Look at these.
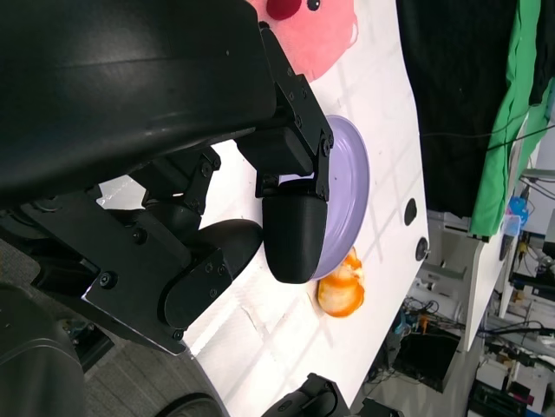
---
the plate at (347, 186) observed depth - 0.468 m
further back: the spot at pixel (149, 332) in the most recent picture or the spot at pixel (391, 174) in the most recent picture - the spot at pixel (391, 174) in the most recent picture
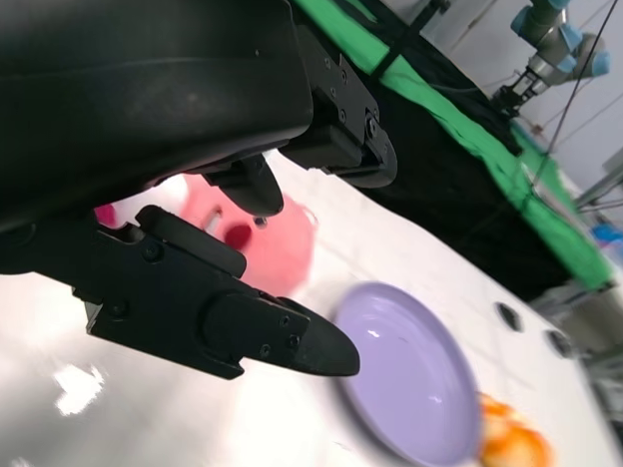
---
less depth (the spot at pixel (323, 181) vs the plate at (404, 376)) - the plate at (404, 376)
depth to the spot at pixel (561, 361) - 0.671 m
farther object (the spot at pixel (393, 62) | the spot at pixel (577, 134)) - the spot at pixel (577, 134)
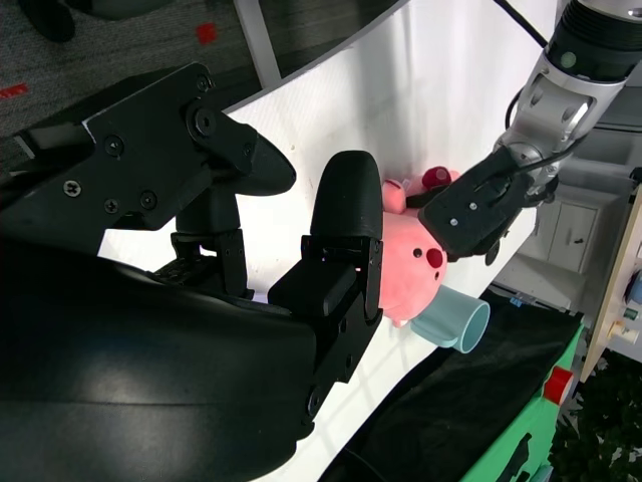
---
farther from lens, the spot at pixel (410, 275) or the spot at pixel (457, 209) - the spot at pixel (410, 275)
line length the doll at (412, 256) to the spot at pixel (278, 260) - 0.124 m
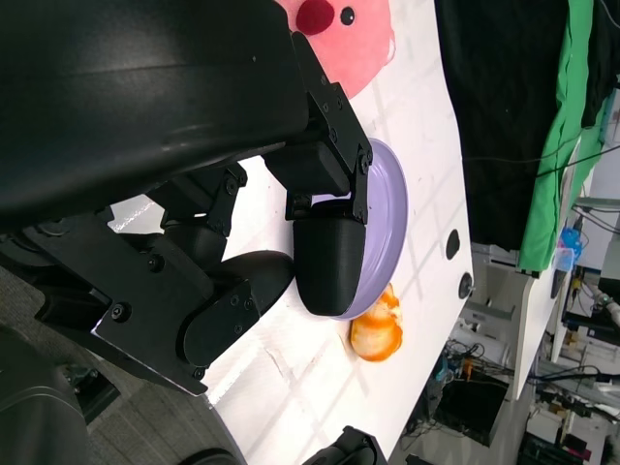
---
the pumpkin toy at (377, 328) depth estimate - 0.455 m
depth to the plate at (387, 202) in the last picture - 0.472 m
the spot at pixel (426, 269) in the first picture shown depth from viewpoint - 1.355 m
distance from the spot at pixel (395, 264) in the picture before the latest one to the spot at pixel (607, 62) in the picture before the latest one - 0.211 m
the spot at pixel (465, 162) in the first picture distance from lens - 0.896 m
